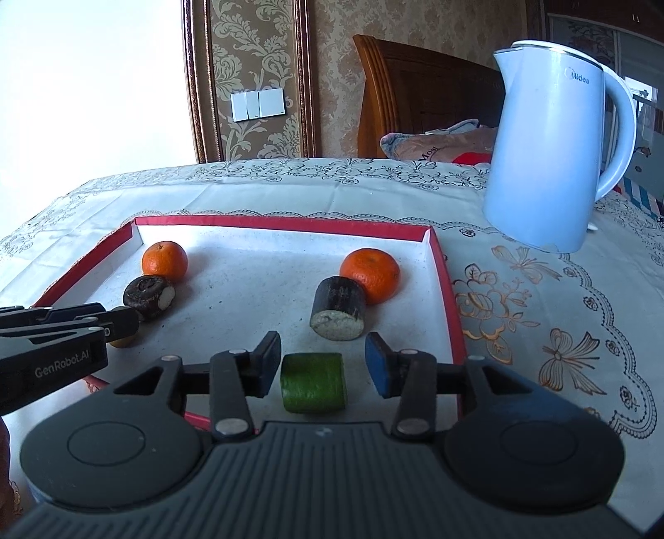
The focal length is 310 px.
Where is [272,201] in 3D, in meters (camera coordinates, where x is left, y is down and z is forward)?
(0.065, -0.080, 0.398)

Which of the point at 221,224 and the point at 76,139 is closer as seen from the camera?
the point at 221,224

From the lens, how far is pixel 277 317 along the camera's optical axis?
21.7 cm

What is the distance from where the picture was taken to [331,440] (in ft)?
0.17

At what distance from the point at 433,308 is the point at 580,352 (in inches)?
4.94

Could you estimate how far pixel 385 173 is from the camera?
19.06 inches

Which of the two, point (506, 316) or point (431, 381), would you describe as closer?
point (431, 381)

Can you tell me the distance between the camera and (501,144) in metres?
0.30

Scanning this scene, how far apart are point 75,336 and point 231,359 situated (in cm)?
8.5

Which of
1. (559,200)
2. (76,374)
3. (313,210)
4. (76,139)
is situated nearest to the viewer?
(76,374)

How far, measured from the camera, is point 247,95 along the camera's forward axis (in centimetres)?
82.3

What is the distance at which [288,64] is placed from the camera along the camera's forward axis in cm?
84.6

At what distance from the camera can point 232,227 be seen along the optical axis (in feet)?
0.95

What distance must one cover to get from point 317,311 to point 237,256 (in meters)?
0.13

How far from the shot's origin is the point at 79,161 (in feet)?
2.27

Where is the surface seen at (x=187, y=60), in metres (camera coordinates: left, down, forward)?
(0.377, -0.565, 0.669)

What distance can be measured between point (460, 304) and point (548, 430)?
187mm

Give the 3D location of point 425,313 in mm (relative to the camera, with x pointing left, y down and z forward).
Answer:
(-74, 37, 212)

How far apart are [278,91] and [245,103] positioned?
120 mm

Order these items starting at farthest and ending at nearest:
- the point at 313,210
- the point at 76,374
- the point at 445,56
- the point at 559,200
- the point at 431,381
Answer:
the point at 445,56
the point at 313,210
the point at 559,200
the point at 76,374
the point at 431,381

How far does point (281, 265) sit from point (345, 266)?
2.81 inches

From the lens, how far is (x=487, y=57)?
1456 mm

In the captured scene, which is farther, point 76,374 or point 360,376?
point 360,376
